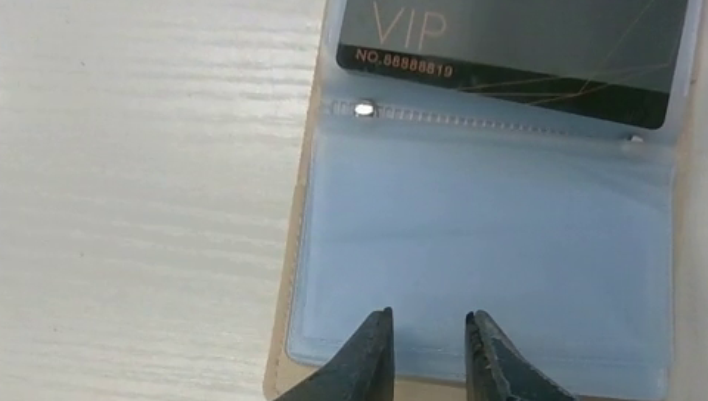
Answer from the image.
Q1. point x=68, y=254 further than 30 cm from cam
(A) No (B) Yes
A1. (A)

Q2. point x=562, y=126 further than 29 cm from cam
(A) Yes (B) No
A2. (B)

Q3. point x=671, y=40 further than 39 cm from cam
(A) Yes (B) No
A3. (B)

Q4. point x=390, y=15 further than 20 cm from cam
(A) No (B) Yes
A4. (A)

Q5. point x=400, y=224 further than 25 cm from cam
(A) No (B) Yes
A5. (A)

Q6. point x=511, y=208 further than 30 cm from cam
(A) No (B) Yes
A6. (A)

